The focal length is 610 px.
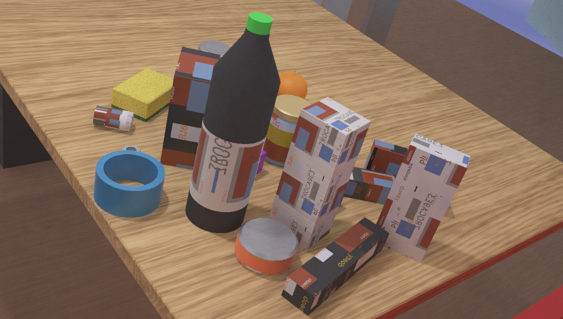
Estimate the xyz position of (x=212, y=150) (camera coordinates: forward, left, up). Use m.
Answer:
(0.795, 0.090, 0.012)

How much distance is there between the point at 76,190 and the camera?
901 mm

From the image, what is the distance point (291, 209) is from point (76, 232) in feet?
4.603

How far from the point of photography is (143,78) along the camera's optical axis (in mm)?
1102

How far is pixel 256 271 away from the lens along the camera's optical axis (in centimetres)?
81.3

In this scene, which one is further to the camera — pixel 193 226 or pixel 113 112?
pixel 113 112

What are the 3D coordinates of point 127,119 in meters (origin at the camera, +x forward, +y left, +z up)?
(1.000, 0.255, 0.065)

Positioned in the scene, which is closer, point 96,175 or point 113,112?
point 96,175

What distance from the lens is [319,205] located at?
0.835 m

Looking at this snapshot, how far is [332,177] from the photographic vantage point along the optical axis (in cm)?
80.7

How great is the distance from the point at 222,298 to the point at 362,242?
225 millimetres

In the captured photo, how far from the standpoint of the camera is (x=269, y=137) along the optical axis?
1.021m

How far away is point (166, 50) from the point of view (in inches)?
51.60

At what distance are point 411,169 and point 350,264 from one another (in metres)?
0.161

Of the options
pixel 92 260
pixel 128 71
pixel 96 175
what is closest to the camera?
pixel 96 175

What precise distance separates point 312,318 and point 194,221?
0.719 feet

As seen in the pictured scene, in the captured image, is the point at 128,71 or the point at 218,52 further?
the point at 128,71

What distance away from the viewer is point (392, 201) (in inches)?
35.10

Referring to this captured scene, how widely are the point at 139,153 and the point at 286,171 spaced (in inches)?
8.82

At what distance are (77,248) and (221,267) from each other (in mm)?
1344

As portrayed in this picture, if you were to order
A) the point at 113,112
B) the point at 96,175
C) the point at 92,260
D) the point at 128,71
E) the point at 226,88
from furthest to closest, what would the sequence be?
the point at 92,260
the point at 128,71
the point at 113,112
the point at 96,175
the point at 226,88

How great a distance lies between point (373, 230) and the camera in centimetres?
89.8

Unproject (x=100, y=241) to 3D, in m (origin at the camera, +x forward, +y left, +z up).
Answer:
(2.058, 0.614, -0.278)
